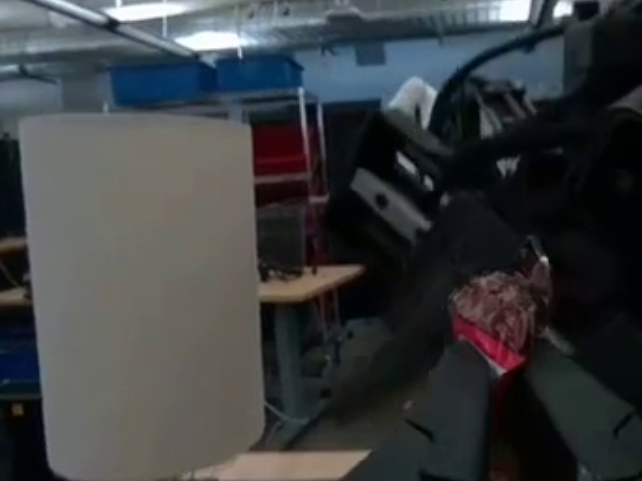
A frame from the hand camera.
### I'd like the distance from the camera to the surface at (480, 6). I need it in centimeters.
Roughly 395.2 cm

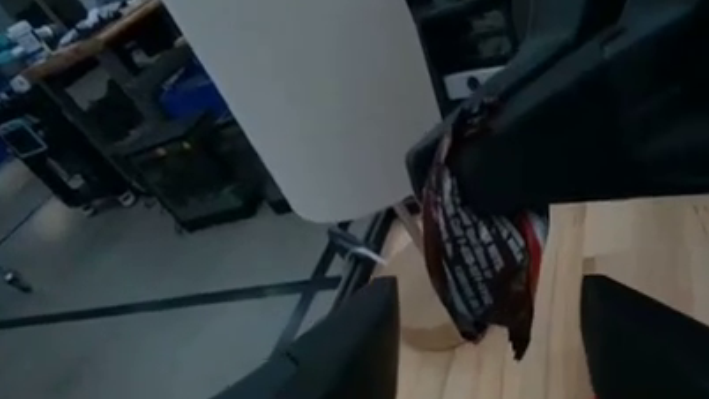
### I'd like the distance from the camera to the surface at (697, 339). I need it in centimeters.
Roughly 7.1 cm

